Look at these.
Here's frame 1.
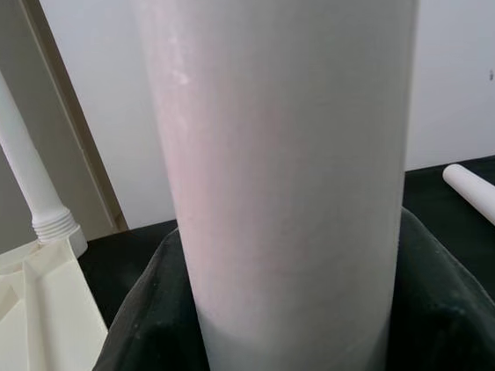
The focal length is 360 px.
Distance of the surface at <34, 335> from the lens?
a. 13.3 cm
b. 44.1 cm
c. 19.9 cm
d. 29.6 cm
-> d.
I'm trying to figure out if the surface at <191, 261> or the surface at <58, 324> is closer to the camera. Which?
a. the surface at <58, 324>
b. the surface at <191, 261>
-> b.
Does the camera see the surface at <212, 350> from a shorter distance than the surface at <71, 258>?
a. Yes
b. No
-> a.
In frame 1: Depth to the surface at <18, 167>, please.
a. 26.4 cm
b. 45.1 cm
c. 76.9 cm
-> b.
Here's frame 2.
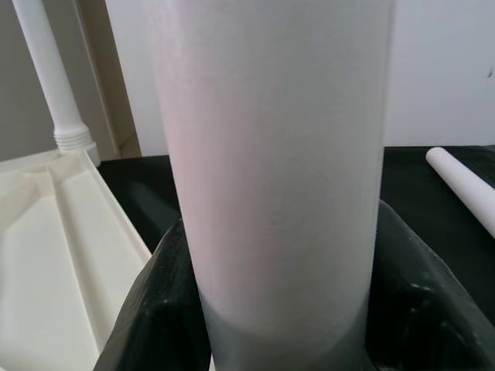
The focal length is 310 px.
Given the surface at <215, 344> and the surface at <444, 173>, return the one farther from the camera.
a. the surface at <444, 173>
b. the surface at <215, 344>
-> a.
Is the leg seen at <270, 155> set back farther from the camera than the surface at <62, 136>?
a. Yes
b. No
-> b.
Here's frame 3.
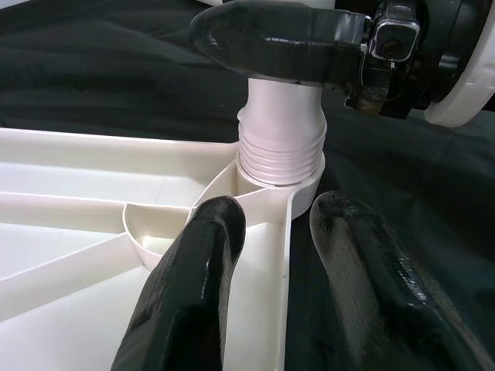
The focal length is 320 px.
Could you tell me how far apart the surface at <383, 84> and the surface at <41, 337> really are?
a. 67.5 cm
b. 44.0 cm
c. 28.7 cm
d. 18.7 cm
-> d.
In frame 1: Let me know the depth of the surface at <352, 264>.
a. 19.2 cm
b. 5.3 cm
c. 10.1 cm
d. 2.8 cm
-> b.
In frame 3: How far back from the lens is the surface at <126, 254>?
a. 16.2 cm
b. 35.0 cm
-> a.
